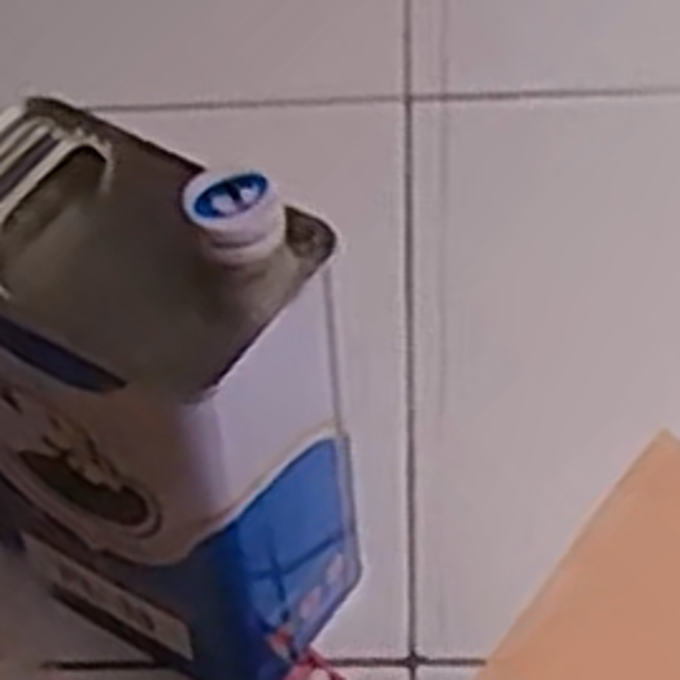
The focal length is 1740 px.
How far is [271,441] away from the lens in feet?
2.284

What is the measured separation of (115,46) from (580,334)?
1.183ft

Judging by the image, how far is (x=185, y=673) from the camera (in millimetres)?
818

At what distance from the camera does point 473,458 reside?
1038mm

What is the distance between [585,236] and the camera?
107.1 cm

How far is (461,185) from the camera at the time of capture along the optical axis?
106.7 centimetres

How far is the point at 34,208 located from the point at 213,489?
5.25 inches

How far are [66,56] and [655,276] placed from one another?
407 mm

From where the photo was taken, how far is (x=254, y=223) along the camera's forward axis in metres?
0.664

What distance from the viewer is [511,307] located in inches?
42.20

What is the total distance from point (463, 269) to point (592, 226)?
0.272 feet

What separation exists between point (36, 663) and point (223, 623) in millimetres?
105

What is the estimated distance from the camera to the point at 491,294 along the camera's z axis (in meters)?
1.069

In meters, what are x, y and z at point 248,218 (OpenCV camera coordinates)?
(-0.034, -0.045, 0.663)

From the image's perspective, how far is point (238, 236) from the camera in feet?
2.170

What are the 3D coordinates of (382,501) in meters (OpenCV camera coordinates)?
(0.022, 0.081, 0.873)

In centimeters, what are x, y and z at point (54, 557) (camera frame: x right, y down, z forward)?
(-13.9, 10.6, 83.9)

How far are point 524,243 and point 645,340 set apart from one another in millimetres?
96
